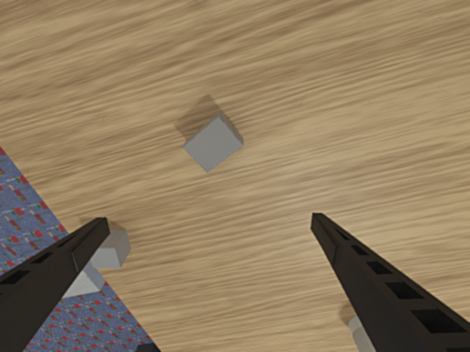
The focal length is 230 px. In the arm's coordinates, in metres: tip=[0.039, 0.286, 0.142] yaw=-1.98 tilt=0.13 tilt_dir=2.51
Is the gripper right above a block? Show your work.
Block: at (213, 142)
Where the gripper would land: (222, 147)
Error right in the image ≈ -0.008 m
Error up in the image ≈ 0.005 m
Image right, in the arm's axes = (cos(yaw), sin(yaw)) = (cos(-1.98), sin(-1.98)) = (-0.398, -0.917)
Image up, in the arm's axes = (-sin(yaw), cos(yaw)) = (0.917, -0.398)
Move = error right * image right + error up * image up = -0.008 * (-0.398, -0.917) + 0.005 * (0.917, -0.398) = (0.008, 0.005) m
Goal = tip + move = (0.039, 0.286) + (0.008, 0.005) = (0.047, 0.291) m
Distance to move = sqrt(0.008^2 + 0.005^2) = 0.009 m
Lined up (within 0.02 m)? 0.009 < 0.02, so yes
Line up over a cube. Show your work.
Cube: at (112, 250)
Where the gripper would land: (222, 147)
Error right in the image ≈ -0.124 m
Error up in the image ≈ -0.116 m
Image right, in the arm's axes = (cos(yaw), sin(yaw)) = (cos(-1.98), sin(-1.98)) = (-0.398, -0.917)
Image up, in the arm's axes = (-sin(yaw), cos(yaw)) = (0.917, -0.398)
Move = error right * image right + error up * image up = -0.124 * (-0.398, -0.917) + (-0.116) * (0.917, -0.398) = (-0.057, 0.160) m
Goal = tip + move = (0.039, 0.286) + (-0.057, 0.160) = (-0.018, 0.446) m
Distance to move = sqrt((-0.057)^2 + 0.160^2) = 0.170 m
Lined up before the move (within 0.02 m)? 0.170 >= 0.02, so no
